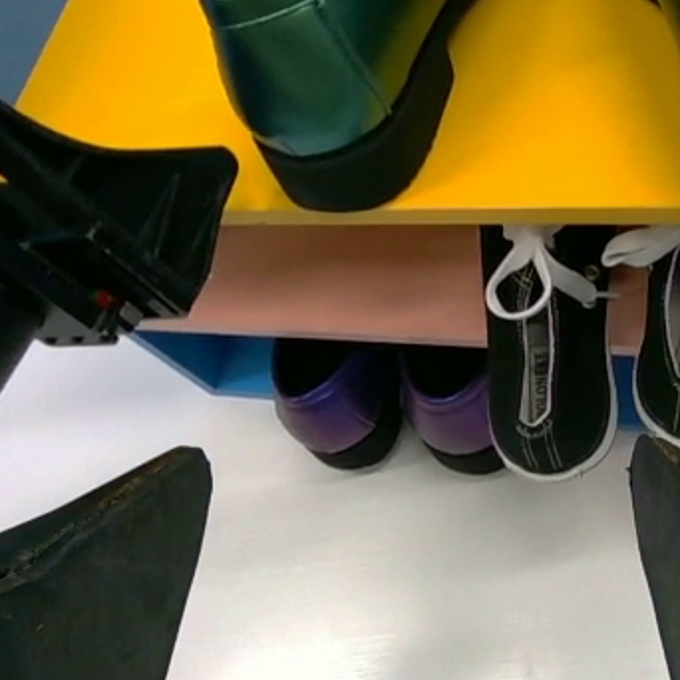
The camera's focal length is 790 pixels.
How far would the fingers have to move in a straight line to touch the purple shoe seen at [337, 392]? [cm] My estimate: 36.7 centimeters.
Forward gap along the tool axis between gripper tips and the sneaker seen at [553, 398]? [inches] Approximately 5.4 inches.
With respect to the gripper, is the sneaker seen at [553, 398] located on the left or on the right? Right for the sneaker seen at [553, 398].
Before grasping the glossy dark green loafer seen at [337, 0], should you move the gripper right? no
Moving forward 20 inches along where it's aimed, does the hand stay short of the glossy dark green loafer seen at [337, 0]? no
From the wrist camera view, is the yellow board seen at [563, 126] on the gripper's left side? no
